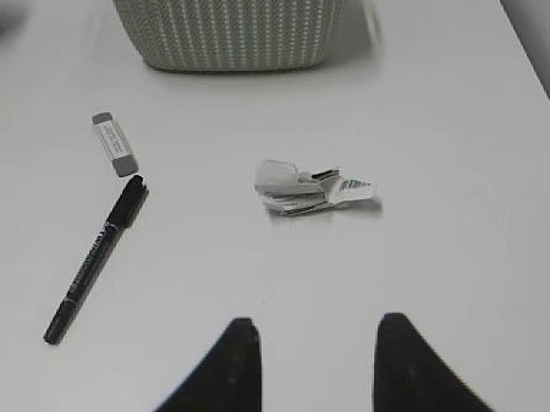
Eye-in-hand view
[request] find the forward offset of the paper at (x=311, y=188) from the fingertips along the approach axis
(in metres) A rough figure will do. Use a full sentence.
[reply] Looking down the gripper's axis, the fingertips are behind the paper at (x=311, y=188) by 0.29 metres.
